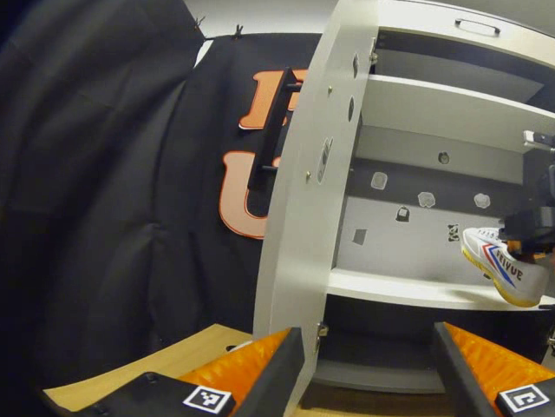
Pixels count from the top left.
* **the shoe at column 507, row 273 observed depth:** 28.5 cm
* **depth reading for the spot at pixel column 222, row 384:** 9.3 cm
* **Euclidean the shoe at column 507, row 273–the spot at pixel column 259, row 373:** 37.9 cm
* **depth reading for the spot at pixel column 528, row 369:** 6.0 cm
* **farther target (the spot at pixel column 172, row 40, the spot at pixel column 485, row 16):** the spot at pixel column 172, row 40
